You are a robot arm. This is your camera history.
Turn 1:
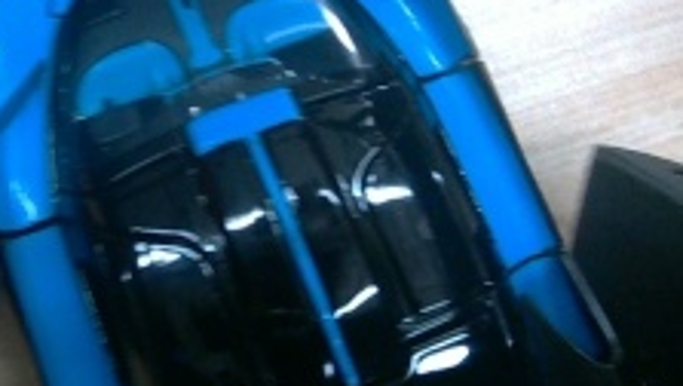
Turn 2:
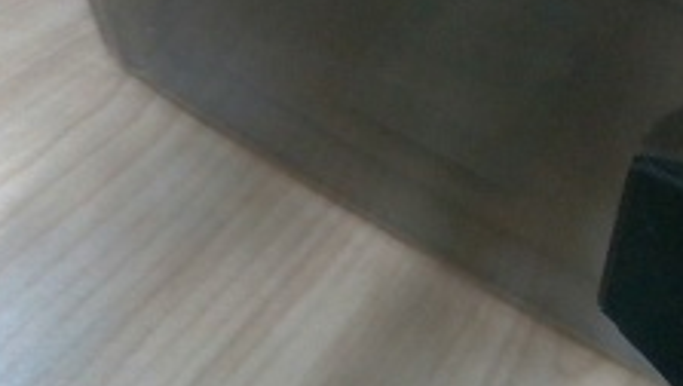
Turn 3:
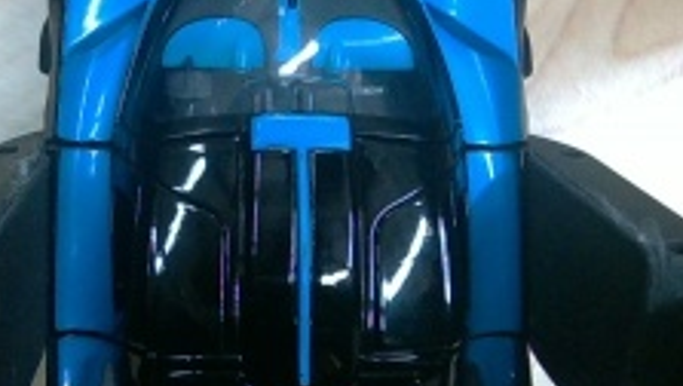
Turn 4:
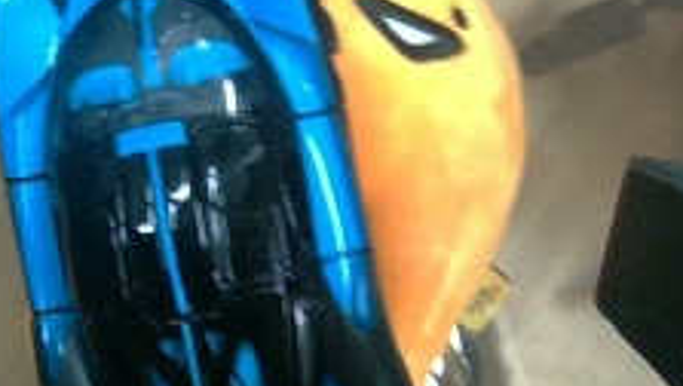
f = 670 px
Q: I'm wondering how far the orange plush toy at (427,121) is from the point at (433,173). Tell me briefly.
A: Just about 11 millimetres.
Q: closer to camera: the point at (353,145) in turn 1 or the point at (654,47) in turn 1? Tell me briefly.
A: The nearer one is the point at (353,145) in turn 1.
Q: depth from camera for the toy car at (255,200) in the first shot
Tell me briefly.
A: 68 millimetres.
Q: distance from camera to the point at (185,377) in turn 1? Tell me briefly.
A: The depth is 67 millimetres.
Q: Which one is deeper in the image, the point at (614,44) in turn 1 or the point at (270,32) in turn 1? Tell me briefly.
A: The point at (614,44) in turn 1 is further away.
